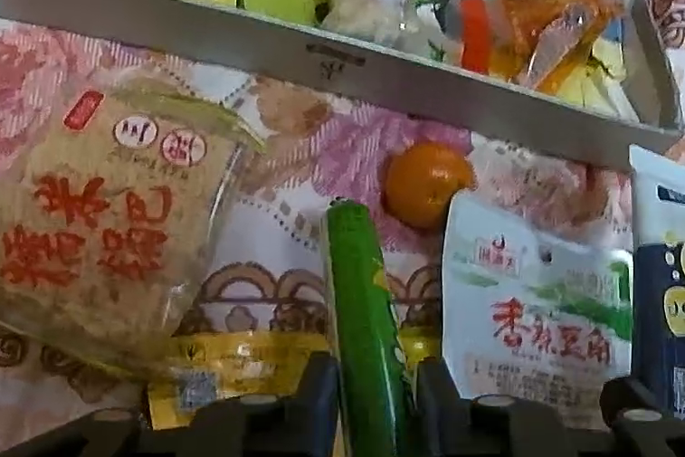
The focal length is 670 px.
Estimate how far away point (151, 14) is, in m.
0.250
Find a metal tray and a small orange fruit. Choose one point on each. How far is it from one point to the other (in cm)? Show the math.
Metal tray: pixel (280, 52), depth ≈ 26.3 cm
Small orange fruit: pixel (430, 172), depth ≈ 25.4 cm
Difference across the image ≈ 7.6 cm
Depth difference = 26.3 - 25.4 = 0.9 cm
Total distance = sqrt(difference across the image^2 + depth difference^2) = sqrt(7.6^2 + 0.9^2) = 7.7 cm
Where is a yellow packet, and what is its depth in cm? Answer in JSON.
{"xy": [235, 360], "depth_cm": 20.1}
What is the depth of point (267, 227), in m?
0.238
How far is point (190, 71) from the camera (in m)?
0.268
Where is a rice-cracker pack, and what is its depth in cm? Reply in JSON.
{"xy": [99, 233], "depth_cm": 19.3}
